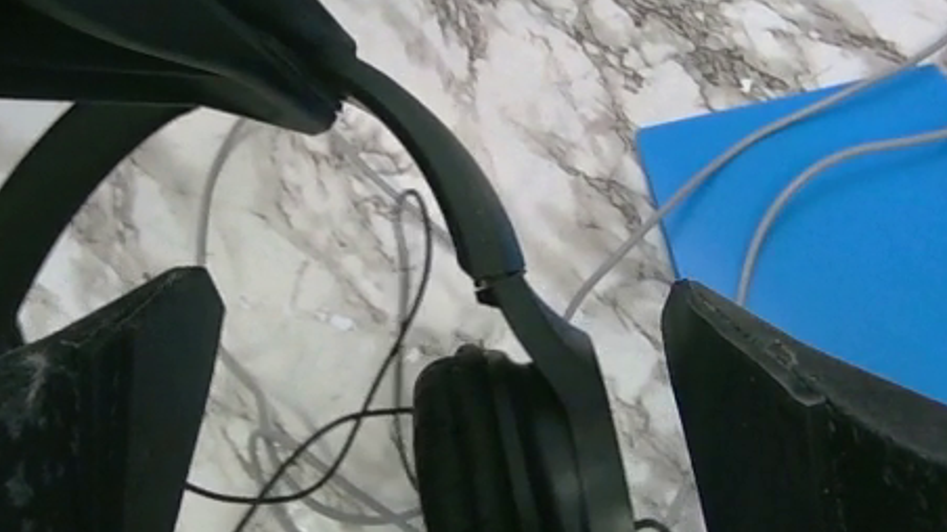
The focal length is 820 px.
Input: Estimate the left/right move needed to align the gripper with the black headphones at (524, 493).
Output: right: 1.5 cm
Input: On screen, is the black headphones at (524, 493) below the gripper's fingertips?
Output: yes
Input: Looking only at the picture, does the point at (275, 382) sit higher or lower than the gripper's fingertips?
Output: lower
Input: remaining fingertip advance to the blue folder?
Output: about 13.2 cm
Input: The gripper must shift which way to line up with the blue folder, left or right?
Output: right
